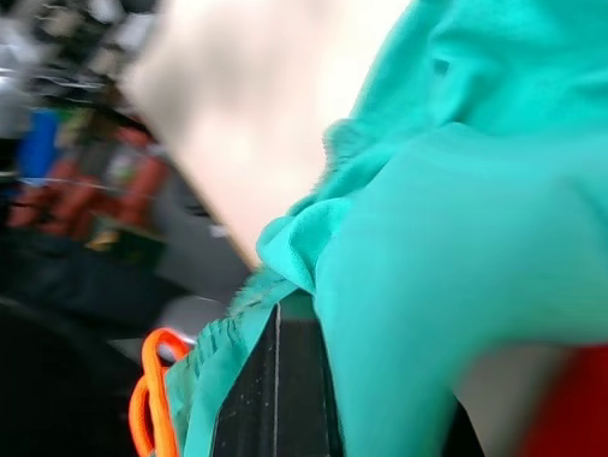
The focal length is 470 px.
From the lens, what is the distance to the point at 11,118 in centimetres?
38.9

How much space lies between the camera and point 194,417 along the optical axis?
0.331 ft

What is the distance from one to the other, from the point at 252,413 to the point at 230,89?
38.8cm

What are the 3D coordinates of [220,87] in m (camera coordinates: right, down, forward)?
(-0.075, -0.126, 0.428)

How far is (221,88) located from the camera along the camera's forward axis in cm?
42.6

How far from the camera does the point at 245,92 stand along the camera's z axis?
0.402 m

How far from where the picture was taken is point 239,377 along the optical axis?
67 millimetres

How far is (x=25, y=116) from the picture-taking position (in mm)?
397

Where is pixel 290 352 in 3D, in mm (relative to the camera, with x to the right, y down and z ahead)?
(-2, 18, 67)

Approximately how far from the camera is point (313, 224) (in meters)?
0.098

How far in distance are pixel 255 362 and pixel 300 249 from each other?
32 mm

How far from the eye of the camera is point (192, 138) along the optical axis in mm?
441

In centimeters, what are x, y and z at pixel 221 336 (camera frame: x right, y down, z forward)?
(-2.0, 2.6, 11.1)

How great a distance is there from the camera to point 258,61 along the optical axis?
0.399m
